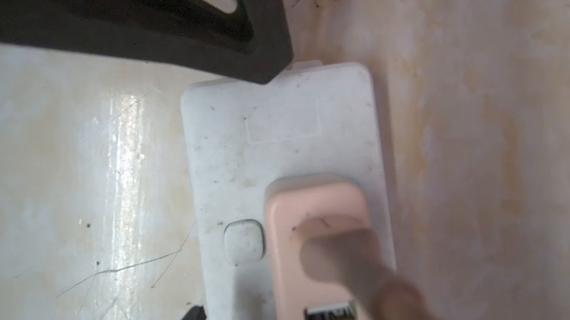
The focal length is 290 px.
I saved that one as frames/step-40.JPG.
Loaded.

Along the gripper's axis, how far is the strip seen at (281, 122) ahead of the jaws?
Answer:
0.046 m.
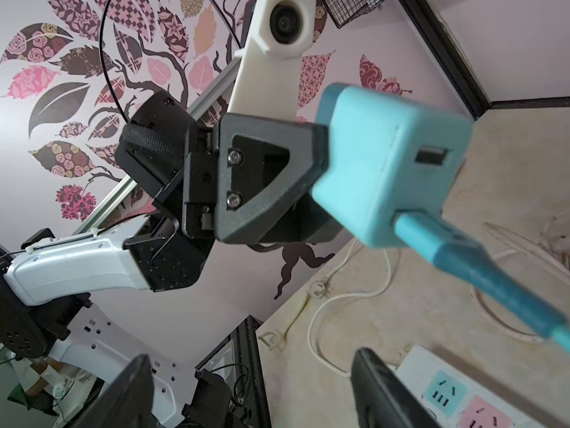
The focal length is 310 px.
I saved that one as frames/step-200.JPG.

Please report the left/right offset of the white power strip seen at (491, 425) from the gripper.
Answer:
0.223 m right.
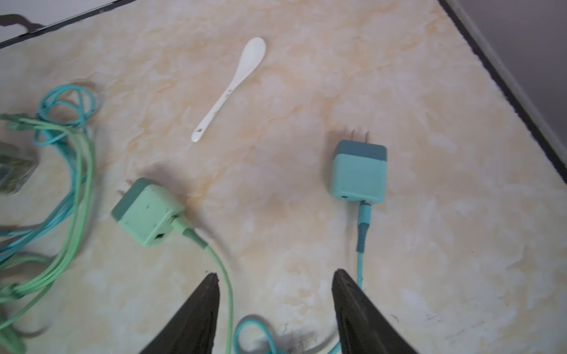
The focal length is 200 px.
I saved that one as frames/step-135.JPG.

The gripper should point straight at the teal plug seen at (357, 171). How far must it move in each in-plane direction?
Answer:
0.070 m right and 0.011 m up.
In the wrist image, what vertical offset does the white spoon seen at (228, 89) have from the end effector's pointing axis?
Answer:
0.062 m up.
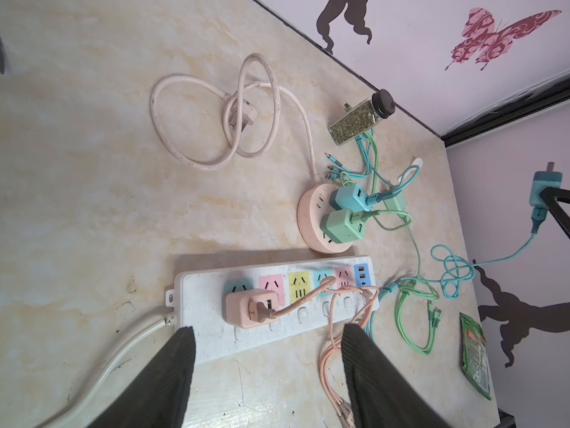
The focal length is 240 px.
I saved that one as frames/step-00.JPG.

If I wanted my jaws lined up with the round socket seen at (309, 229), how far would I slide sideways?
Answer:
0.065 m right.
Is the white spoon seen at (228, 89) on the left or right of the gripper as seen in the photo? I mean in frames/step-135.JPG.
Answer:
Left.
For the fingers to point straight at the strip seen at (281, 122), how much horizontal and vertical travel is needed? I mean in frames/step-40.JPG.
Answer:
0.002 m right and 0.046 m up.
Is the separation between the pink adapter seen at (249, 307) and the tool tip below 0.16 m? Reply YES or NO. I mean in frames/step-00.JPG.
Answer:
YES.
